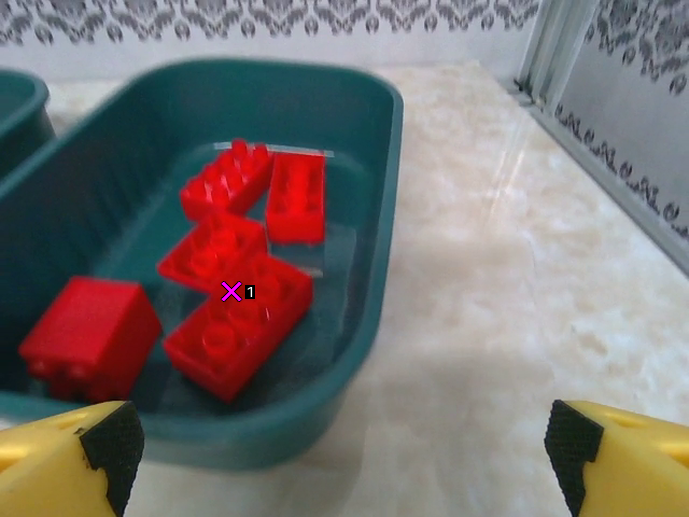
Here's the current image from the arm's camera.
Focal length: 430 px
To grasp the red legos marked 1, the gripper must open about 3.8 centimetres.
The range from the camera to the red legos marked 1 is 19.5 centimetres.
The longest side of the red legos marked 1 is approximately 6.6 centimetres.
